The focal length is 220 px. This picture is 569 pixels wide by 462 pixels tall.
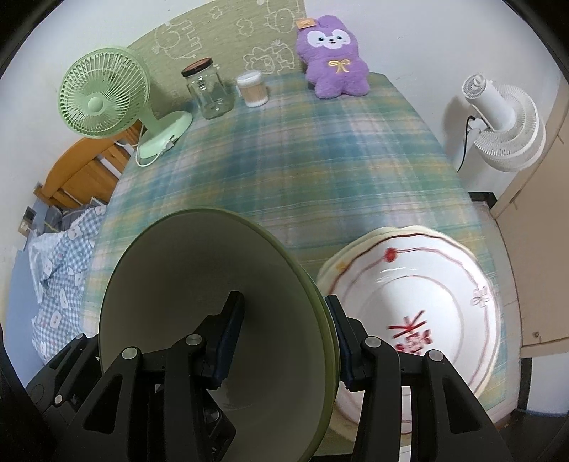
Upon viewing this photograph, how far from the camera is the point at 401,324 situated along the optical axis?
0.556ft

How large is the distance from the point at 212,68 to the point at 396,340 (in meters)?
0.548

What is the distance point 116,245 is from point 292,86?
524 mm

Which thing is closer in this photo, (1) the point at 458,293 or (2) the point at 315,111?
(1) the point at 458,293

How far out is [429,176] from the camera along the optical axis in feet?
0.836

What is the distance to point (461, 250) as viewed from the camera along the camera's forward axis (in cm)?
15.6

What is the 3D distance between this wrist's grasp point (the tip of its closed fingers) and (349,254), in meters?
0.091

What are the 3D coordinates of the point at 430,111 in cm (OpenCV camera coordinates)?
(48.3, -43.0, 49.9)

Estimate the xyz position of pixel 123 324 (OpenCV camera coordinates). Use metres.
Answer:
(-0.095, 0.049, 0.099)

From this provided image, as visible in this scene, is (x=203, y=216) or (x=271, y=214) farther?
(x=271, y=214)

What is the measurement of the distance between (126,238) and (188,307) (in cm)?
31.8

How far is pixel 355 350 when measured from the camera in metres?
0.072

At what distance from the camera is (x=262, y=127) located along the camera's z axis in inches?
14.63

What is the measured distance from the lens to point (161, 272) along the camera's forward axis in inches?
4.42

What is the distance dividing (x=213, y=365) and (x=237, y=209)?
251mm

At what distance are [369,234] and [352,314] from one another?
79mm

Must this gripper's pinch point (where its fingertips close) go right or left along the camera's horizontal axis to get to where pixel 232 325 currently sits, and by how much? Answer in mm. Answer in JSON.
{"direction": "left", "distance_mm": 24}

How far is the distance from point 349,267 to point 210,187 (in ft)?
0.834

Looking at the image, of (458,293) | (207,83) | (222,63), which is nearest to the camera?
(458,293)

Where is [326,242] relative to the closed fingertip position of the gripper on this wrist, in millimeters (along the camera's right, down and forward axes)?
(48, -38, 120)

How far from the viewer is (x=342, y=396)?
13.8 cm

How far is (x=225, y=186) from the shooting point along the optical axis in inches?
12.71

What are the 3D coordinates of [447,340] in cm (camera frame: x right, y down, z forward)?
(15.6, 9.3, 15.0)

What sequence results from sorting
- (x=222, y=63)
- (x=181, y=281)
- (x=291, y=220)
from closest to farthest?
(x=181, y=281), (x=291, y=220), (x=222, y=63)

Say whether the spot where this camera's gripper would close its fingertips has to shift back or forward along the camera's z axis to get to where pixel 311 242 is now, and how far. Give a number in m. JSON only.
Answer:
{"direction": "forward", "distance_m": 0.124}

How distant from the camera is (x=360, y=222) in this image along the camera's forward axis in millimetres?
250

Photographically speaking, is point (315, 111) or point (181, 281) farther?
point (315, 111)
